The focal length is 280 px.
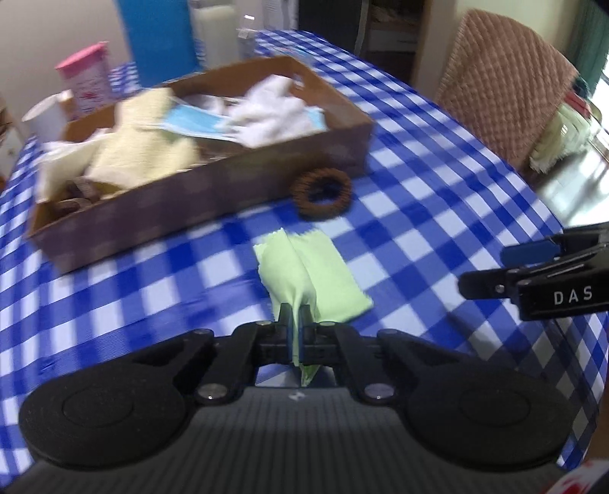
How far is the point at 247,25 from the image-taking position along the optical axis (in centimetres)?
95.1

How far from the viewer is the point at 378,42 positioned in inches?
98.71

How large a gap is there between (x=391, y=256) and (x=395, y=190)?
83mm

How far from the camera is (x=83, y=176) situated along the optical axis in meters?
0.212

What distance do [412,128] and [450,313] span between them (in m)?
0.267

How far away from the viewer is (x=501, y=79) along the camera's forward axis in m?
0.605

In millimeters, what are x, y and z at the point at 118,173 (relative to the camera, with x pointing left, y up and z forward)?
(173, 65, 230)

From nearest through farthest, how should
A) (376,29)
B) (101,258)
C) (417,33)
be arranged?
1. (101,258)
2. (376,29)
3. (417,33)

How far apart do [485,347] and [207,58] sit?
54.6 cm

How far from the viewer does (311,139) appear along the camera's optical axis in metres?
0.224

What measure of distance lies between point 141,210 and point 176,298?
78 mm

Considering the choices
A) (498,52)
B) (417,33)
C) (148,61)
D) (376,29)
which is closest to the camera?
(148,61)

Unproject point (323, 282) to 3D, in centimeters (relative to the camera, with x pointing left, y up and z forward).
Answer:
(-2.0, -3.1, 21.1)

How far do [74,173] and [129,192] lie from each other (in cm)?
10.3

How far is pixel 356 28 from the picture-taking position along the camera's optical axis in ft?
2.722

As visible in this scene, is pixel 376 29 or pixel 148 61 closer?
pixel 148 61

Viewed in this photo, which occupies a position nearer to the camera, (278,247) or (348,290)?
(278,247)

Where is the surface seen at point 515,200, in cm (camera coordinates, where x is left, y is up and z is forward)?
(-27.9, 5.2, 28.0)

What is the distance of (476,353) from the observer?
18.0 centimetres

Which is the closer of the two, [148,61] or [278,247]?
[278,247]

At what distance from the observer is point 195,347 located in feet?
0.264

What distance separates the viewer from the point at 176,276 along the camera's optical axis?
8.66 inches

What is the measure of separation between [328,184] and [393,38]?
11.251 feet
